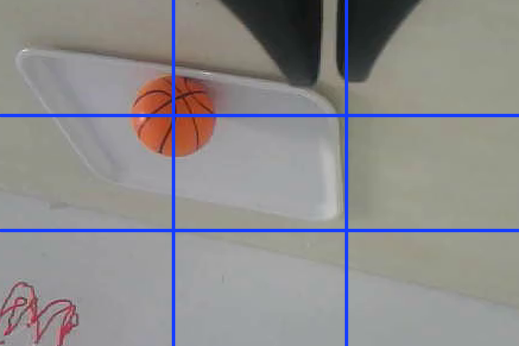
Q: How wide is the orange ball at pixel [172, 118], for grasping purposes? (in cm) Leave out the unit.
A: 5.9
